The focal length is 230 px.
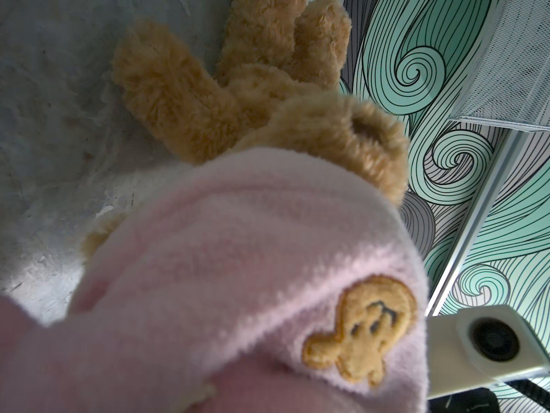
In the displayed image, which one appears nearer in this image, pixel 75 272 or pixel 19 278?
pixel 19 278

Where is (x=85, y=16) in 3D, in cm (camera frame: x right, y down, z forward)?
(-9.2, -8.6, 10.8)

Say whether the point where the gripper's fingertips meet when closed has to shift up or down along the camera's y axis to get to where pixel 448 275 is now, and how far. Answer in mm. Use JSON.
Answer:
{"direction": "down", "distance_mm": 116}

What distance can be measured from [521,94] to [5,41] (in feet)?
2.35

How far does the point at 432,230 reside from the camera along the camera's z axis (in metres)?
0.64

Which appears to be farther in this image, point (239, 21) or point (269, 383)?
point (239, 21)

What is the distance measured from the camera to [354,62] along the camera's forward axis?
0.61 metres

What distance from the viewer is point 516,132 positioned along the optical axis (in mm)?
513

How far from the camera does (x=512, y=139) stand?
51.8 cm

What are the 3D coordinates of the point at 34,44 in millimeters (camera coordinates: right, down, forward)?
(-103, -65, 94)

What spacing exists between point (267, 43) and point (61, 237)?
180 mm

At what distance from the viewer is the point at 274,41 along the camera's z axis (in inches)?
7.00

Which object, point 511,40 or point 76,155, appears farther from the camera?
point 511,40

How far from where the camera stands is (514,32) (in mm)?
453

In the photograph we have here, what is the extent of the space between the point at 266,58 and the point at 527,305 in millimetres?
815

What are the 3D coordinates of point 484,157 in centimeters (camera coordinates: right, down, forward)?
(48.6, -10.6, 56.9)

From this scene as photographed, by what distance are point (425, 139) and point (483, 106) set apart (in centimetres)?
12.8

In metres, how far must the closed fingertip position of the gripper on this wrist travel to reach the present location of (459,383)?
0.14

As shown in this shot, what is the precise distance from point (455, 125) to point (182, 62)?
0.66 m

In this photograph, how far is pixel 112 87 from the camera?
0.13m

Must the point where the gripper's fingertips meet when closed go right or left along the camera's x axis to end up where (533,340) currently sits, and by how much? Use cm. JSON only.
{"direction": "right", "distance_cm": 14.6}

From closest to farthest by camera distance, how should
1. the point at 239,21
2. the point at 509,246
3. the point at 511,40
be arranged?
the point at 239,21 → the point at 511,40 → the point at 509,246

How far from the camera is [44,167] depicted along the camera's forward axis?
0.349 feet

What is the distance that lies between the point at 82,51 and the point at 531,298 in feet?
2.94

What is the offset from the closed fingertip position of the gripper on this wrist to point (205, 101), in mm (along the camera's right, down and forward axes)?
(-35, -110, 42)

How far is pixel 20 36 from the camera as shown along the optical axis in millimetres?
90

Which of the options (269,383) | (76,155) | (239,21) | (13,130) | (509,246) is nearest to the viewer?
(269,383)
